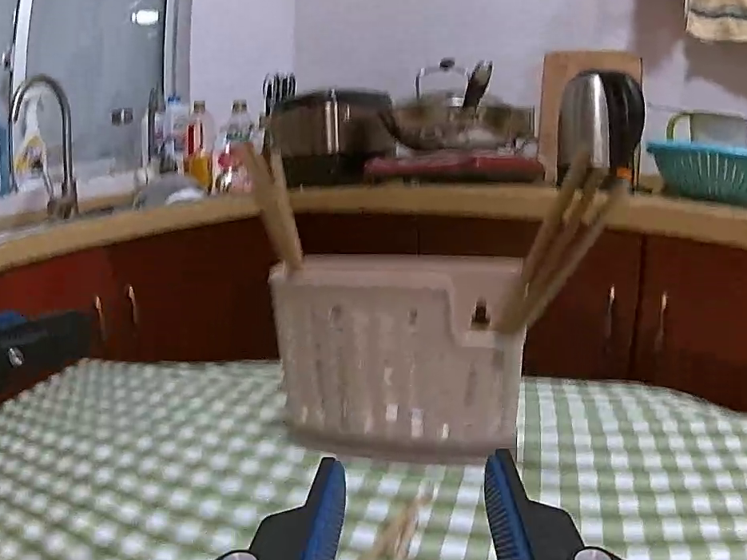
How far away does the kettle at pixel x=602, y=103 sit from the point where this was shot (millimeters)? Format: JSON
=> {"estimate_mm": 737}
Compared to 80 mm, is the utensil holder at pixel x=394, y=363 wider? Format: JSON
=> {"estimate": true}
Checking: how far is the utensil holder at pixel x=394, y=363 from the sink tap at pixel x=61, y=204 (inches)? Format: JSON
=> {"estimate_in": 42.2}
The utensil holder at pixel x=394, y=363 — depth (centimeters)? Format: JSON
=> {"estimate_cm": 34.5}
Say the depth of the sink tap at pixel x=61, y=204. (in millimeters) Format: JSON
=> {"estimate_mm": 919}
